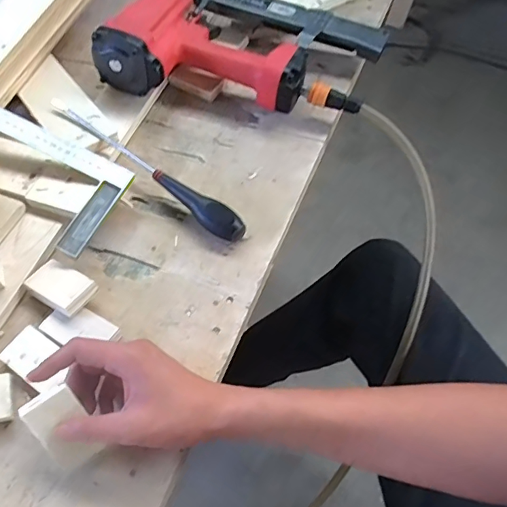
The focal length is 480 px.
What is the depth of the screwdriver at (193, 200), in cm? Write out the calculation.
Opposite edges: (70, 109), (238, 241)
True span parallel to the image plane ≈ 25.4 cm
Span in pixels = √((238 - 70)² + (241 - 109)²) = 214 px
Distance from the camera = focal length × true span / span in pixels = 480 × 25.4 / 214 = 57.0 cm
